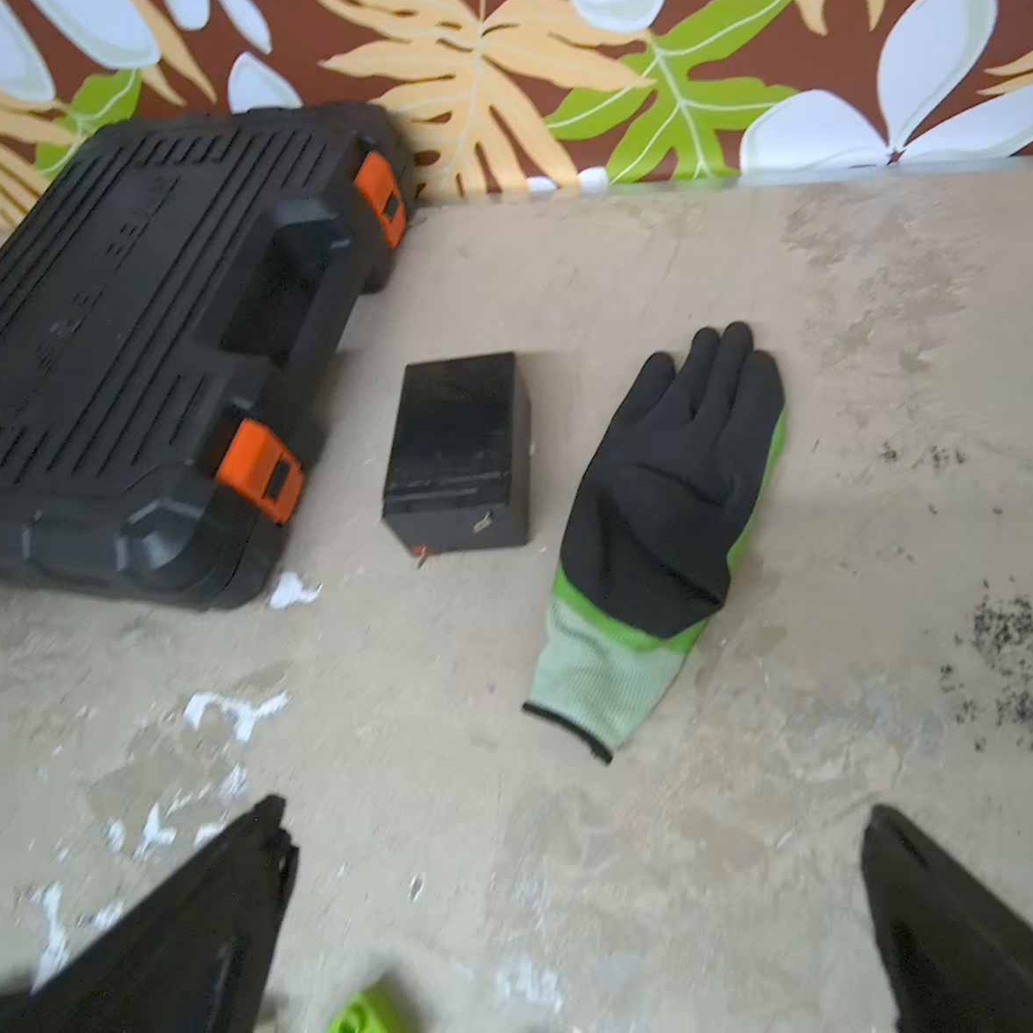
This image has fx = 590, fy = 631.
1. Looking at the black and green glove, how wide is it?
8.9 centimetres.
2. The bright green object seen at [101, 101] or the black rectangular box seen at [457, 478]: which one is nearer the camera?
The black rectangular box.
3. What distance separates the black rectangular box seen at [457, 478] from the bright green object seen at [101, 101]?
49.3 centimetres.
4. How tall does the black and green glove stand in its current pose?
3.0 centimetres.
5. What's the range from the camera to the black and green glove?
30.4 centimetres.
